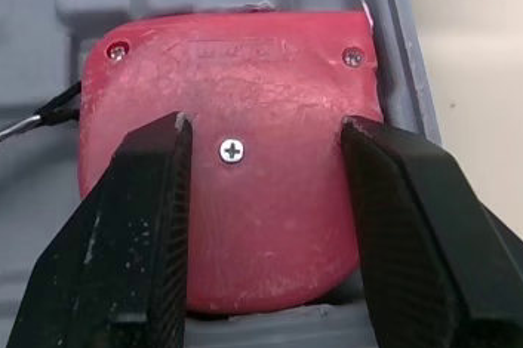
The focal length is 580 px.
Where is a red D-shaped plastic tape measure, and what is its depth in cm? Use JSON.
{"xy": [267, 85], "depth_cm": 10.6}
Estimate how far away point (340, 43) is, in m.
0.111
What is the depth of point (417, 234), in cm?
6.7
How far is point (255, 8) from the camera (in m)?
0.116
